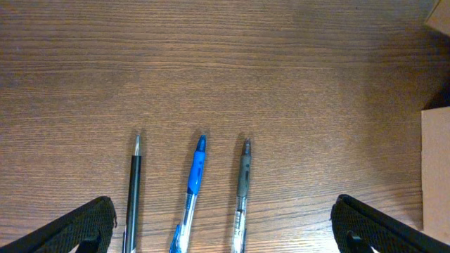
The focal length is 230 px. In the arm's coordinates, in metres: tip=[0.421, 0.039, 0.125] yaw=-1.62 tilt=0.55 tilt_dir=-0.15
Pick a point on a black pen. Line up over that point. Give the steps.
Black pen: at (130, 234)
Spot straight below the gripper: (215, 172)
Gap right in the image ≈ -0.079 m
Gap up in the image ≈ -0.058 m
Image right, in the arm's axes = (cos(yaw), sin(yaw)) = (cos(-1.62), sin(-1.62)) = (-0.049, -0.999)
Image up, in the arm's axes = (-sin(yaw), cos(yaw)) = (0.999, -0.049)
Move = gap right × image right + gap up × image up = -0.079 × (-0.049, -0.999) + (-0.058) × (0.999, -0.049) = (-0.054, 0.082) m
Goal = tip + move = (0.421, 0.039) + (-0.054, 0.082) = (0.367, 0.121) m
Distance to move = √((-0.054)² + 0.082²) = 0.098 m
Lined up to begin with (within 0.02 m)? 0.098 ≥ 0.02, so no
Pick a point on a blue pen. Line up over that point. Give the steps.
Blue pen: at (180, 242)
Spot straight below the gripper: (215, 172)
Gap right in the image ≈ -0.033 m
Gap up in the image ≈ -0.066 m
Image right, in the arm's axes = (cos(yaw), sin(yaw)) = (cos(-1.62), sin(-1.62)) = (-0.049, -0.999)
Image up, in the arm's axes = (-sin(yaw), cos(yaw)) = (0.999, -0.049)
Move = gap right × image right + gap up × image up = -0.033 × (-0.049, -0.999) + (-0.066) × (0.999, -0.049) = (-0.064, 0.036) m
Goal = tip + move = (0.421, 0.039) + (-0.064, 0.036) = (0.357, 0.075) m
Distance to move = √((-0.064)² + 0.036²) = 0.073 m
Lined up to begin with (within 0.02 m)? 0.073 ≥ 0.02, so no
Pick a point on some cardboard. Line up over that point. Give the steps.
Cardboard: at (434, 116)
Spot straight below the gripper: (215, 172)
Gap right in the image ≈ 0.229 m
Gap up in the image ≈ 0.060 m
Image right, in the arm's axes = (cos(yaw), sin(yaw)) = (cos(-1.62), sin(-1.62)) = (-0.049, -0.999)
Image up, in the arm's axes = (-sin(yaw), cos(yaw)) = (0.999, -0.049)
Move = gap right × image right + gap up × image up = 0.229 × (-0.049, -0.999) + 0.060 × (0.999, -0.049) = (0.049, -0.232) m
Goal = tip + move = (0.421, 0.039) + (0.049, -0.232) = (0.470, -0.193) m
Distance to move = √(0.049² + (-0.232)²) = 0.237 m
Lined up to begin with (within 0.02 m)? 0.237 ≥ 0.02, so no
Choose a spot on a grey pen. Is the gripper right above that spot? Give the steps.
Grey pen: at (240, 231)
Spot straight below the gripper: (215, 172)
Gap right in the image ≈ 0.025 m
Gap up in the image ≈ -0.057 m
Image right, in the arm's axes = (cos(yaw), sin(yaw)) = (cos(-1.62), sin(-1.62)) = (-0.049, -0.999)
Image up, in the arm's axes = (-sin(yaw), cos(yaw)) = (0.999, -0.049)
Move = gap right × image right + gap up × image up = 0.025 × (-0.049, -0.999) + (-0.057) × (0.999, -0.049) = (-0.058, -0.022) m
Goal = tip + move = (0.421, 0.039) + (-0.058, -0.022) = (0.363, 0.017) m
Distance to move = √((-0.058)² + (-0.022)²) = 0.062 m
Lined up (within 0.02 m)? 0.062 ≥ 0.02, so no
